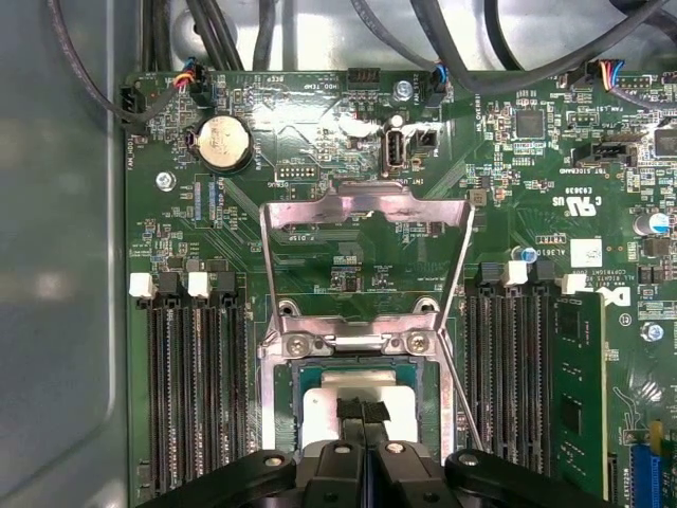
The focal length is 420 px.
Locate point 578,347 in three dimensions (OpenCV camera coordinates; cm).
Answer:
(8.6, 3.2, 14.8)

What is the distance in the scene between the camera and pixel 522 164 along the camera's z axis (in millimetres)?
170

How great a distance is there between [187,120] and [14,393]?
11.0 cm

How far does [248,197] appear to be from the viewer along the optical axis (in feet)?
0.55

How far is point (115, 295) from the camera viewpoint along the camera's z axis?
159mm

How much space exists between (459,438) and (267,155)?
0.451 ft

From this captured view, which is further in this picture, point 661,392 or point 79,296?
point 661,392

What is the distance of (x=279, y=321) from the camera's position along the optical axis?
0.533 feet

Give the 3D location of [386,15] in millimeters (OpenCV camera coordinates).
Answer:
(21, -107, 183)

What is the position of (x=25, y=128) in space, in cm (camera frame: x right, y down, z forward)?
(-8.6, -3.6, 11.4)

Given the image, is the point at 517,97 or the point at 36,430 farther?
the point at 517,97

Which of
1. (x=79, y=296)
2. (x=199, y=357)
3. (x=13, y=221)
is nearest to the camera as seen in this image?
(x=13, y=221)

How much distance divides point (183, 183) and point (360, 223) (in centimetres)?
7.2

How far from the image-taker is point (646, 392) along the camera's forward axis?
17.0cm

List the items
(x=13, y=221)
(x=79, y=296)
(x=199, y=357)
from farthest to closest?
(x=199, y=357)
(x=79, y=296)
(x=13, y=221)

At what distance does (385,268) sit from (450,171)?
4.7cm

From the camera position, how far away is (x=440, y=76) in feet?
0.49

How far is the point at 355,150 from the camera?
0.552 feet

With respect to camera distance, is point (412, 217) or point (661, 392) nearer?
point (412, 217)

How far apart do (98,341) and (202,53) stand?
126mm

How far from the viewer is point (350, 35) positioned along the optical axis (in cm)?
18.2

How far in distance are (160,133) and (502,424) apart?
0.590 feet

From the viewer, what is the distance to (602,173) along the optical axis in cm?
17.1
